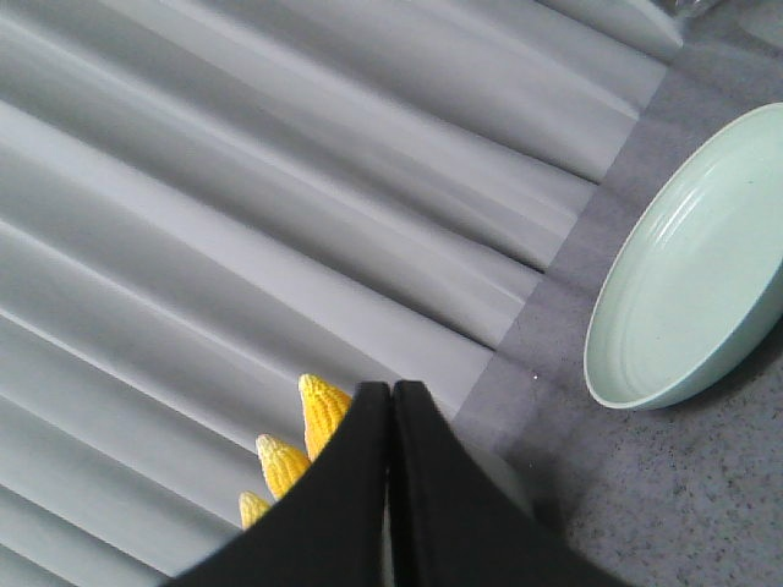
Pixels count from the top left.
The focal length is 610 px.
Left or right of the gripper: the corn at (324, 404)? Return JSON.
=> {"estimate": "left"}
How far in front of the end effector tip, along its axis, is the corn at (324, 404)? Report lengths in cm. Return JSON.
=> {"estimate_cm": 30.1}
